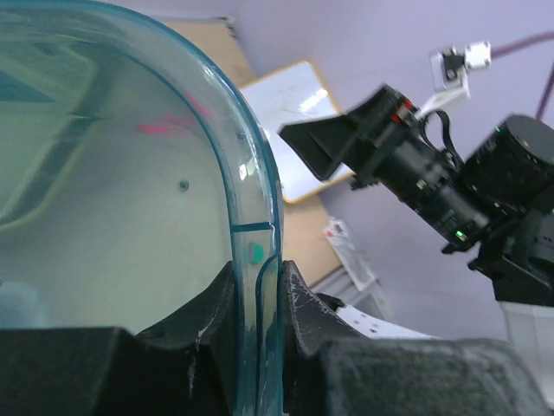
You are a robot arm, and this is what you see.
closest to cam between the surface at <382, 60> and the surface at <248, 167>?
Answer: the surface at <248, 167>
How far back from the lens is the surface at <320, 64>?
Answer: 78.9 centimeters
Tell me how far into the scene the surface at <525, 331> sits, measured from the camera.
Answer: 33.9 centimeters
What distance separates the surface at <304, 222> from the camera?
Answer: 81.2 centimeters
What's the distance from my viewpoint to the surface at <437, 199>?
Answer: 30.6 centimeters
I want to know how far the surface at <389, 129> is from the camera.
Answer: 30.8 centimeters
